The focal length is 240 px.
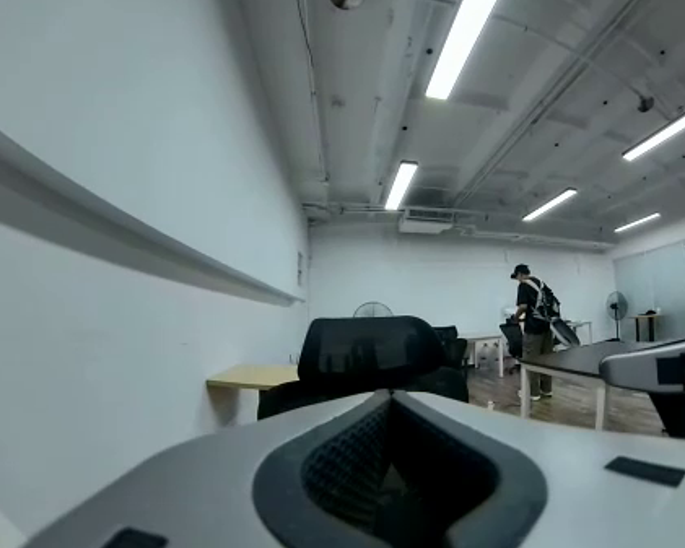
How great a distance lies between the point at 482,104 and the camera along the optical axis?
2036mm

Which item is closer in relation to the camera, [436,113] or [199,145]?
[199,145]

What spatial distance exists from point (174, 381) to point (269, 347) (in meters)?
1.503

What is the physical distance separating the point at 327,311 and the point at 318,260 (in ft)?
2.926

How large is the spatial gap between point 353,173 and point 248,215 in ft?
6.500

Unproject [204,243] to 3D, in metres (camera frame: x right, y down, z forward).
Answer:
(-0.753, -0.164, 1.276)

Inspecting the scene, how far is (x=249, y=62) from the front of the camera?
149.0cm

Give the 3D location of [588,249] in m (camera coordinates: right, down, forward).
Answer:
(6.003, -0.612, 4.244)

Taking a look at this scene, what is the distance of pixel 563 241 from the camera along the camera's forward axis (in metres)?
3.932

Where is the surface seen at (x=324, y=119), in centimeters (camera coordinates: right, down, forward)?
(-23.4, -165.8, 240.5)

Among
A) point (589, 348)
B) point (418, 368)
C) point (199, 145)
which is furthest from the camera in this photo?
point (589, 348)

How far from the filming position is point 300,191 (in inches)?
136.87

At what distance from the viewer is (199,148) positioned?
114.7 cm

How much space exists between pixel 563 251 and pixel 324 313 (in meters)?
5.476

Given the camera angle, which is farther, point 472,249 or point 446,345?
point 472,249

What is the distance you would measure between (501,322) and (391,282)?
2.323 m

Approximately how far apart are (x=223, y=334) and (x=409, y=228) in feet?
11.324

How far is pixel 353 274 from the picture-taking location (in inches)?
167.64

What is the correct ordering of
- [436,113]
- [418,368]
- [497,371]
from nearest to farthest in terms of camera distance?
1. [418,368]
2. [436,113]
3. [497,371]

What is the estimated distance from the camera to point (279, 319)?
3.008m

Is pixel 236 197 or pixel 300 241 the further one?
pixel 300 241

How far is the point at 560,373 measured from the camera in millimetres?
1092

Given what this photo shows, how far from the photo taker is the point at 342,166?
3187mm
